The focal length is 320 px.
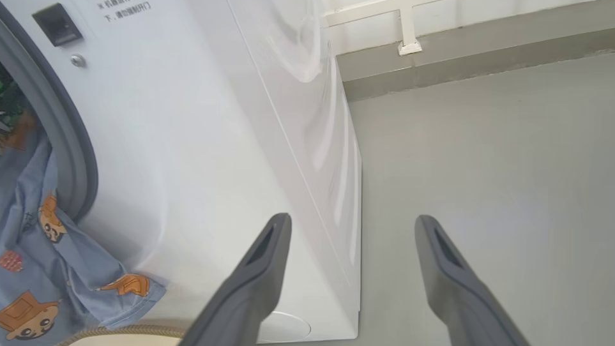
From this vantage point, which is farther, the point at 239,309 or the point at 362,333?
the point at 362,333

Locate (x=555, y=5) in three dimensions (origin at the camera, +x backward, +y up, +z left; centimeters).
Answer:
(-75.4, 45.7, -67.0)

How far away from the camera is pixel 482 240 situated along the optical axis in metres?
0.459

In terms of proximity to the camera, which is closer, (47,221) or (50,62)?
(50,62)

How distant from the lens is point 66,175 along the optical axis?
274 mm

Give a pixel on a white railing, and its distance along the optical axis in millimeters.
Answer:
(407, 0), 751 millimeters

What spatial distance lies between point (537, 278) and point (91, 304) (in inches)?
20.59

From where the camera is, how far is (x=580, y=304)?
0.346m

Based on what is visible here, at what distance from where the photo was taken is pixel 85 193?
0.290 m

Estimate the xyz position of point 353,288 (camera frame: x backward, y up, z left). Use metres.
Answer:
(-0.410, -0.154, -0.062)

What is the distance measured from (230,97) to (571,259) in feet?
1.594

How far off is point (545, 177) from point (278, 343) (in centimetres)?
51.6

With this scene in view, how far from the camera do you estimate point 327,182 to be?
1.185 feet

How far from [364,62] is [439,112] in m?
0.267

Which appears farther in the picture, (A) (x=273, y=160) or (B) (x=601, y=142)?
(B) (x=601, y=142)

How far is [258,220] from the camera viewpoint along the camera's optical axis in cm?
25.5

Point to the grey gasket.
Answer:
(62, 127)

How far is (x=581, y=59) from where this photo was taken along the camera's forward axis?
0.690m

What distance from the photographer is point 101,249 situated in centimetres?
31.7

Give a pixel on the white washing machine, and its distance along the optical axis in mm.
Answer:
(189, 134), 207 mm
